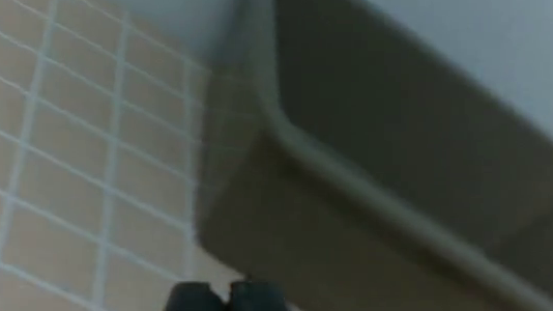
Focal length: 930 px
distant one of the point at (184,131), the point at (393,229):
point at (184,131)
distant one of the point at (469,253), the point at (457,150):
point at (457,150)
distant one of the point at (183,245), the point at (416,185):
point at (416,185)
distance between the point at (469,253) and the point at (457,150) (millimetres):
219
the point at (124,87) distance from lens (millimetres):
522
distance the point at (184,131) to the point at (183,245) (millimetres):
96
